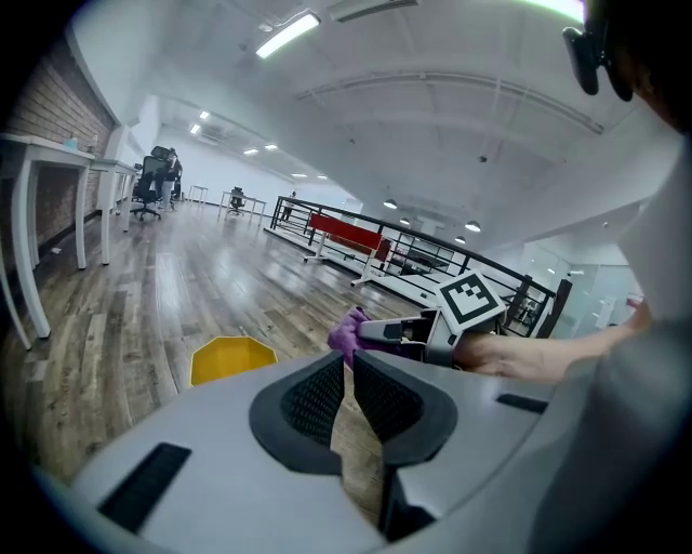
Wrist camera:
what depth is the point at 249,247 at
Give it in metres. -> 2.215
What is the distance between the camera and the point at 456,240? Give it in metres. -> 5.171
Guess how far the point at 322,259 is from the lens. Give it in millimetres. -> 2900
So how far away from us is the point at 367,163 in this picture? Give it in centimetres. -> 432.0
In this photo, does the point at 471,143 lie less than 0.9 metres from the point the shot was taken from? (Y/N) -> N
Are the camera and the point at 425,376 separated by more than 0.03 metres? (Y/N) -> Y
